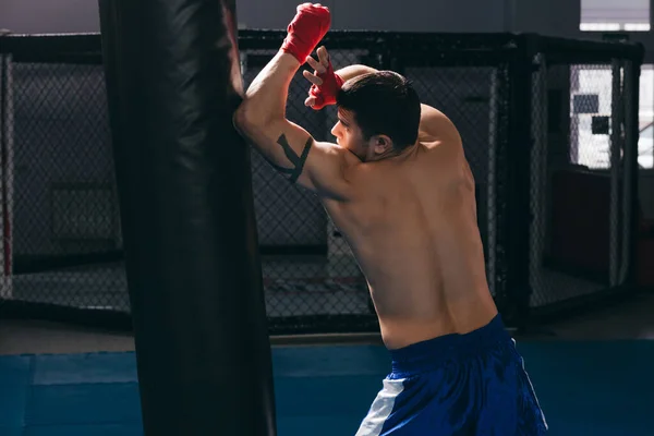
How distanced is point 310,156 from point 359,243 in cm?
29

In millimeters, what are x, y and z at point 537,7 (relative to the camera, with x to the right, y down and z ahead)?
(2095, -2095, 10250)

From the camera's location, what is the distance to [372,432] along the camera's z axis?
2.88 metres

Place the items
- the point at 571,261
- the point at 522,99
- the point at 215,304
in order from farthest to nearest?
the point at 571,261
the point at 522,99
the point at 215,304

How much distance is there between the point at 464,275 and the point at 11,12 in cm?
810

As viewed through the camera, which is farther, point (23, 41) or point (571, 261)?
point (571, 261)

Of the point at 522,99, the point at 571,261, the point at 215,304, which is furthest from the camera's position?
the point at 571,261

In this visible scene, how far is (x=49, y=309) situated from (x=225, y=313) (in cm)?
530

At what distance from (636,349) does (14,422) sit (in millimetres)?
3875

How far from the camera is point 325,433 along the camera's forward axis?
4945mm

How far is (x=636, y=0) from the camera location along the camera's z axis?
10859 mm

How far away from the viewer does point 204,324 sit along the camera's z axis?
9.05 feet

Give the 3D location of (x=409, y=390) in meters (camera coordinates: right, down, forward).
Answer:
(0.23, 0.48, 2.86)

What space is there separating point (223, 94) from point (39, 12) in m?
7.85

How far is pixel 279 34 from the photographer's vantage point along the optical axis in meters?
6.87

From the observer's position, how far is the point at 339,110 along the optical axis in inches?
111

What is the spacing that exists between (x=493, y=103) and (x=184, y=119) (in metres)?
4.95

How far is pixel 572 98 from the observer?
10.3 metres

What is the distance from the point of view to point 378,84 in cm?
273

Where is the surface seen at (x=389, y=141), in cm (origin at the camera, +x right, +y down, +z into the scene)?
(17, -21, 276)

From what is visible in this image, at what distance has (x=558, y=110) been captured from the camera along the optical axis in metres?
10.2

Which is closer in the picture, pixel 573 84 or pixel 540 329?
pixel 540 329

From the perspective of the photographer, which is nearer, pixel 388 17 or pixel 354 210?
pixel 354 210
